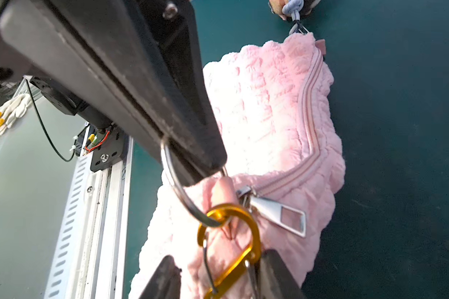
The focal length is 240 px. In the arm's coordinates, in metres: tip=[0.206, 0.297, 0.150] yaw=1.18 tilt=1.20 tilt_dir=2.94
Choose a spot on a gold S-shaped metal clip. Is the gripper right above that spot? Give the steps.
Gold S-shaped metal clip: pixel (227, 273)
Where the gripper would land: (214, 274)
Offset right in the picture ≈ 0.005 m
Offset up in the picture ≈ 0.000 m
Picture right, in the arm's axes = (cos(yaw), sin(yaw)) = (cos(1.18), sin(1.18)) = (0.381, 0.925)
Picture up, in the arm's axes = (-sin(yaw), cos(yaw)) = (-0.925, 0.381)
Move = offset right × picture right + offset up × picture up = 0.005 × (0.381, 0.925) + 0.000 × (-0.925, 0.381) = (0.002, 0.005) m
New position = tip + move = (0.206, 0.297) + (0.002, 0.005) = (0.208, 0.302) m
Distance to move = √(0.002² + 0.005²) = 0.005 m
Lined up (within 0.02 m)? 0.005 < 0.02, so yes
